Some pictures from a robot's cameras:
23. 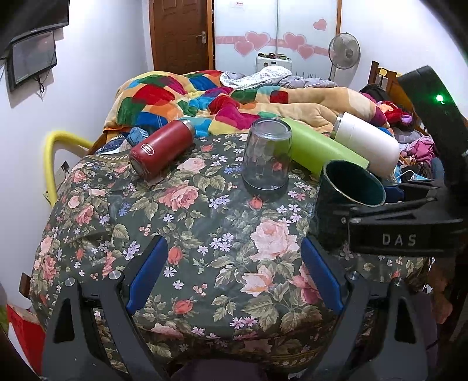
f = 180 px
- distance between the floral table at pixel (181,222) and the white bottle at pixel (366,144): 12 inches
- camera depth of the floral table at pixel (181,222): 9 inches
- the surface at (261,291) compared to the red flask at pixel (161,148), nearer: the surface at (261,291)
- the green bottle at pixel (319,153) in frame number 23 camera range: 9 inches
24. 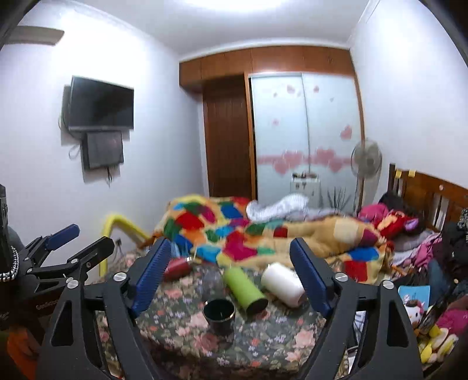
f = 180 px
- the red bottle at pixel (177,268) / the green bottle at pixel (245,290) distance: 10 inches
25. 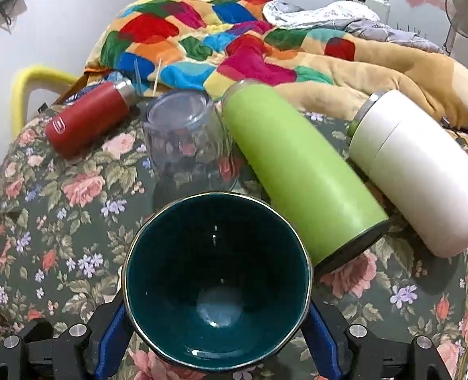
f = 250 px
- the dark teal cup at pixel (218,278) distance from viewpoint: 5 inches
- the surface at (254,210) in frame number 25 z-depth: 4 inches
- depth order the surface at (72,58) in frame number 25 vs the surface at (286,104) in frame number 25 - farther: the surface at (72,58) in frame number 25
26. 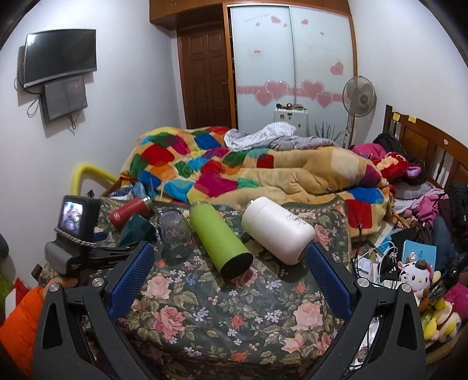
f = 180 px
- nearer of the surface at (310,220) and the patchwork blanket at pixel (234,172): the surface at (310,220)
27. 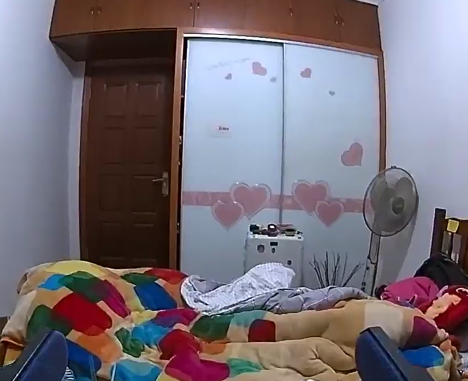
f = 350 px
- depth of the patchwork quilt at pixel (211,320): 40 inches
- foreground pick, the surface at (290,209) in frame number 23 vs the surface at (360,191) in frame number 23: the surface at (360,191) in frame number 23
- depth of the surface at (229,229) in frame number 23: 8 inches
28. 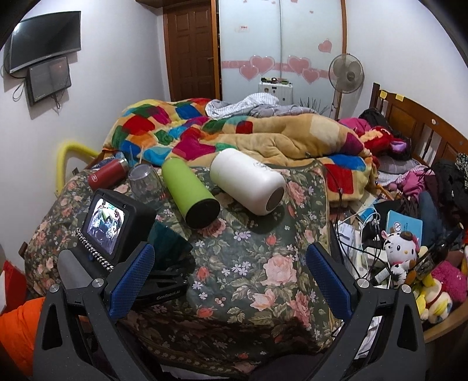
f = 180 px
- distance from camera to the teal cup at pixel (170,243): 9 inches
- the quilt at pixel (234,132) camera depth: 32 inches
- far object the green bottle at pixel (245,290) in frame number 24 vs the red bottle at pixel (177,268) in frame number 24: the red bottle
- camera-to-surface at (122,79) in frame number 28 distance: 59 inches
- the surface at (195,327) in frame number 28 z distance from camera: 9 inches
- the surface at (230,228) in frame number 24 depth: 43 inches
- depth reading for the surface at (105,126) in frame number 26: 51 inches
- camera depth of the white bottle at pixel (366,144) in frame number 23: 9 inches
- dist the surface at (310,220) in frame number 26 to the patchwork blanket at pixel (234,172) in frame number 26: 18 inches
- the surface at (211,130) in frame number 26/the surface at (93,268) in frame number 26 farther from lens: the surface at (211,130) in frame number 26
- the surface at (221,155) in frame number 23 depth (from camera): 12 inches
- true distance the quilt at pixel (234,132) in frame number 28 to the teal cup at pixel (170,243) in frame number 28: 27 inches
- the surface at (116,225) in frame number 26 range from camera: 15 inches
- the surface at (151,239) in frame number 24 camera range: 41 inches
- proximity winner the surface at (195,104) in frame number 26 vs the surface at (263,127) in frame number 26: the surface at (263,127) in frame number 26
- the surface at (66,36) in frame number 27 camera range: 88 inches
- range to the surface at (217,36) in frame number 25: 26 inches
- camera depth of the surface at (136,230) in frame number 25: 8 inches
